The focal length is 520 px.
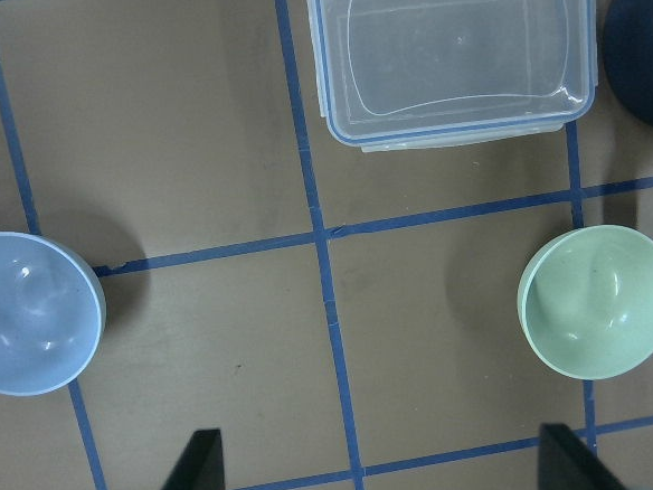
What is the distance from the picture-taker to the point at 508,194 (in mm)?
466

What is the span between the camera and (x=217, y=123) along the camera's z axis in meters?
0.45

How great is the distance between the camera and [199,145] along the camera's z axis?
451 mm

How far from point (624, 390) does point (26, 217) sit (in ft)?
1.91

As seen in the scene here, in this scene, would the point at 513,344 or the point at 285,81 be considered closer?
the point at 285,81

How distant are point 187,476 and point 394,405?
15.81 inches

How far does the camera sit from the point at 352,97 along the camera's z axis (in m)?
0.37

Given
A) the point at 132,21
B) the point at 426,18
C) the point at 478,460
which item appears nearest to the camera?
the point at 426,18

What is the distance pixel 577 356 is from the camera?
45.9 centimetres

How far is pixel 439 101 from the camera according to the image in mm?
373

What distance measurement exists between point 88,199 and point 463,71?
32.8 cm

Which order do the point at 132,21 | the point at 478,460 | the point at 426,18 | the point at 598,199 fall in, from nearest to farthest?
the point at 426,18, the point at 132,21, the point at 598,199, the point at 478,460

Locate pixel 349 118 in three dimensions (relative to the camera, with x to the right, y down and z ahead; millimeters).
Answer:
(16, -91, 373)

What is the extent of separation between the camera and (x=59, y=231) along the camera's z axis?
46.2 cm

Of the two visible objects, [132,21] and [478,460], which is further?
[478,460]

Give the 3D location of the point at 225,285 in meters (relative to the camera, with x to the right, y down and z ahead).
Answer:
(-0.091, 0.037, 0.472)

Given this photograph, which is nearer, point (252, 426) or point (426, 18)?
point (426, 18)

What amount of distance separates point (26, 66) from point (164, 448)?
360mm

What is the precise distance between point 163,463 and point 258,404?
0.359ft

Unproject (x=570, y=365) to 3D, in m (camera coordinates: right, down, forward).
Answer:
(0.213, 0.105, 0.446)

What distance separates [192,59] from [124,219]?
150 mm

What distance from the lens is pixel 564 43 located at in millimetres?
368

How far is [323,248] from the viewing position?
469 mm
